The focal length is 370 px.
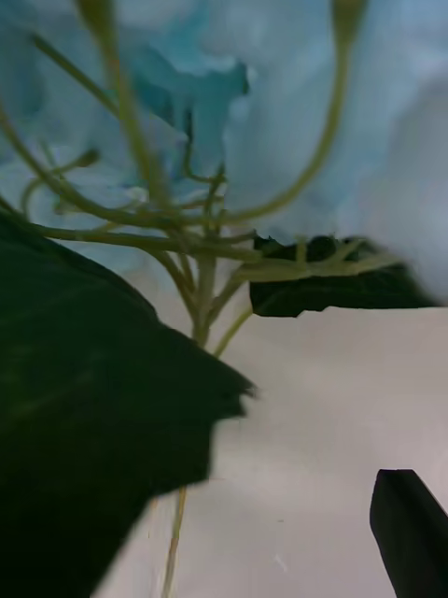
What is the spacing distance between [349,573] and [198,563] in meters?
0.073

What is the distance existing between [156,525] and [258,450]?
0.217 feet

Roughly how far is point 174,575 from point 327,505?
8.6cm

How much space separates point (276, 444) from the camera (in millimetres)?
159

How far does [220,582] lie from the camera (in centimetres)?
18.1

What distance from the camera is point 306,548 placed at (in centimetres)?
17.1

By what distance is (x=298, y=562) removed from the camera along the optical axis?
0.570 feet

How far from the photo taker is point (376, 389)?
0.488ft

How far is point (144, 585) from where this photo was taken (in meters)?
0.185

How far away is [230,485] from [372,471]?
0.207ft

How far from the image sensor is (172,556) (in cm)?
17.9

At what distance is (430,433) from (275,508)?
0.248 feet

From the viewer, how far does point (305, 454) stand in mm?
159

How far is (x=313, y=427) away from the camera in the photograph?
6.11 inches

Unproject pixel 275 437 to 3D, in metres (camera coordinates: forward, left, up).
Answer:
(0.158, -0.024, -0.059)

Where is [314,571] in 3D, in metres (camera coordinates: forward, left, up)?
(0.174, -0.046, -0.130)

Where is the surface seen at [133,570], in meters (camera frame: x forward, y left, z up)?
(0.184, 0.044, -0.137)

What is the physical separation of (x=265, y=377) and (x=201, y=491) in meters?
0.064
